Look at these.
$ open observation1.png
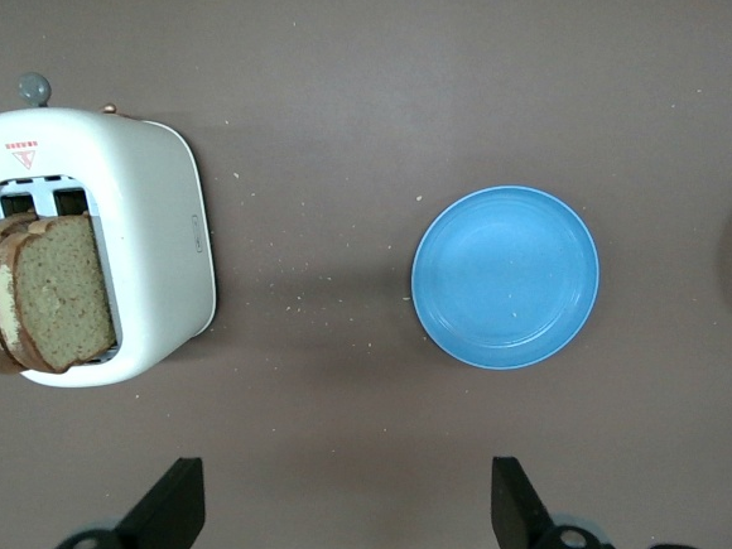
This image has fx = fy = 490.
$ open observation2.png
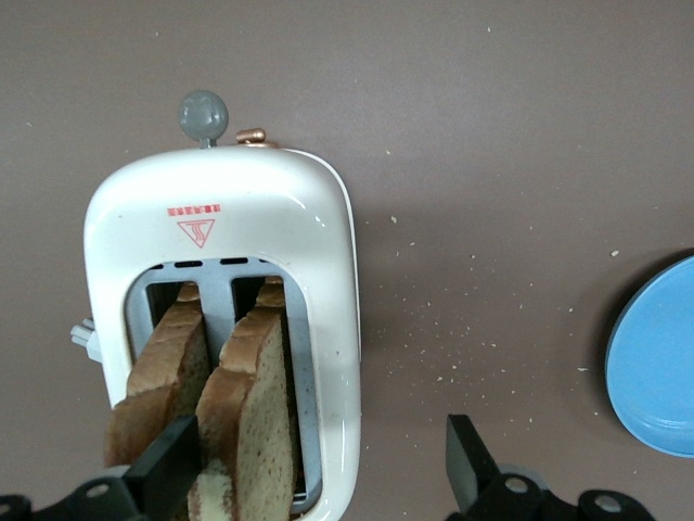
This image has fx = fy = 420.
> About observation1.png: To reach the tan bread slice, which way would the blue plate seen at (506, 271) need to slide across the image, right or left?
left
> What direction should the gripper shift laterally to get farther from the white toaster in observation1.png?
right
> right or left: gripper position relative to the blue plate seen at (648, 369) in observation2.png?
left
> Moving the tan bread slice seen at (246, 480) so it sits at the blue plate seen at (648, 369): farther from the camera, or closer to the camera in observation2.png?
farther
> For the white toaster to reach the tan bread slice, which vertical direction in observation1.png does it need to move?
down
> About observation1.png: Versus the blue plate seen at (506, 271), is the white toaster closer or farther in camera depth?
closer
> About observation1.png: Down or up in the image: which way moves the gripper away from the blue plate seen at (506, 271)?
down
